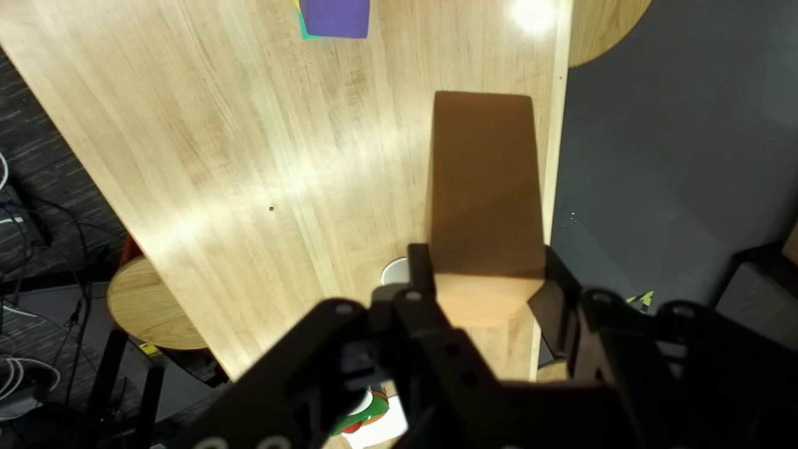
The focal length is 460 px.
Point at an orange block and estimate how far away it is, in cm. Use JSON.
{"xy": [486, 188], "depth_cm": 16.4}
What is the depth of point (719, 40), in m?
1.67
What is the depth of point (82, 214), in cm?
160.2
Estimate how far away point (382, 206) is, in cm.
64.4
